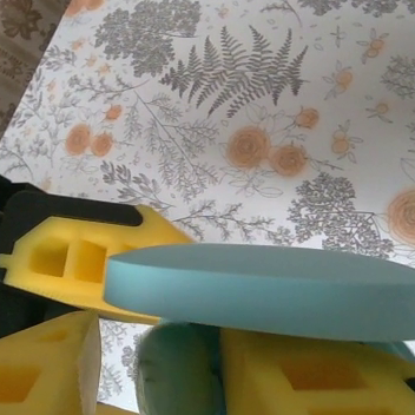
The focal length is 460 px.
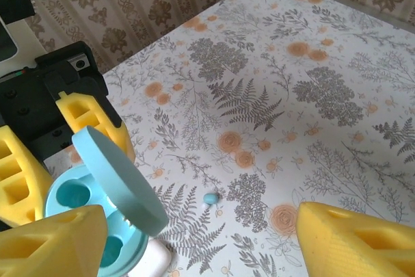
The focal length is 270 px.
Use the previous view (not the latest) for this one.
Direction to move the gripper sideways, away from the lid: left.
